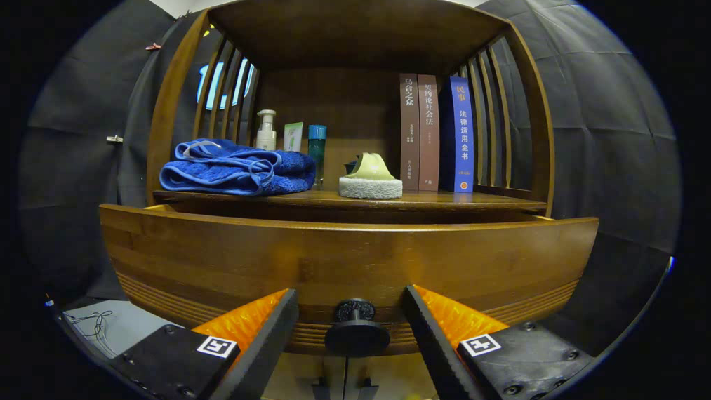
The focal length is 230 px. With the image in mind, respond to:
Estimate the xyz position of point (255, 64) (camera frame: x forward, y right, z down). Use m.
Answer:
(0.467, -0.267, -0.417)

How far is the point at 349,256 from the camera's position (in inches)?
5.50

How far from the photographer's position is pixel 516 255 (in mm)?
146

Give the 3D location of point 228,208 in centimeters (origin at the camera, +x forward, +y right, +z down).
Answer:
(22.7, -14.0, 1.0)

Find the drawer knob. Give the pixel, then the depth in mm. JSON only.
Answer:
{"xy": [357, 332], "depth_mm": 106}

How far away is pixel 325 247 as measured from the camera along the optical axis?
139mm

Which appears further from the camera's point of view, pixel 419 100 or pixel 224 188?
pixel 419 100

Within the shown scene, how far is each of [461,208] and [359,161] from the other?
0.447ft

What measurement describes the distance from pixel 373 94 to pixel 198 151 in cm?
47.2

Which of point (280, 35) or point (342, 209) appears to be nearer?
point (342, 209)

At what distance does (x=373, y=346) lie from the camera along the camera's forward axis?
10.8cm

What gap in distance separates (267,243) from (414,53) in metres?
0.561

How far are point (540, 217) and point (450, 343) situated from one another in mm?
256

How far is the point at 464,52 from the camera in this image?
377mm

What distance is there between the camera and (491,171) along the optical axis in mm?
382

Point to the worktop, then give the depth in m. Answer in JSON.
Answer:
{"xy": [459, 201], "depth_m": 0.252}

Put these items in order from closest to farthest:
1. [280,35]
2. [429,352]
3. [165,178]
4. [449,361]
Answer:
[449,361]
[429,352]
[165,178]
[280,35]

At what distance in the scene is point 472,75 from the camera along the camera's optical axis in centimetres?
39.7

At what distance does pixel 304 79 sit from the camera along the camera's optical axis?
53.6 cm
